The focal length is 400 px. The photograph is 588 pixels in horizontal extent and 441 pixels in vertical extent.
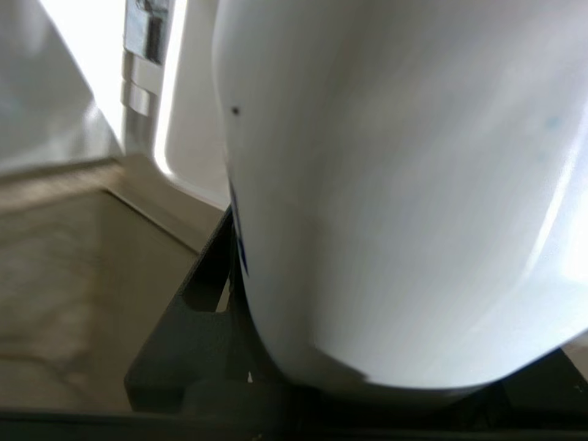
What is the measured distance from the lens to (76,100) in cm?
26.7

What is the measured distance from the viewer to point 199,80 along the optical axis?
0.27m

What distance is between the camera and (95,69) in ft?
0.86

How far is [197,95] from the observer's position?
0.894ft

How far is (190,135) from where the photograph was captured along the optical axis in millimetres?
286

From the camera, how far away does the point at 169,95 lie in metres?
0.28

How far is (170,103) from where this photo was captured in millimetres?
283

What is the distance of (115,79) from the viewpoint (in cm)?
27.5
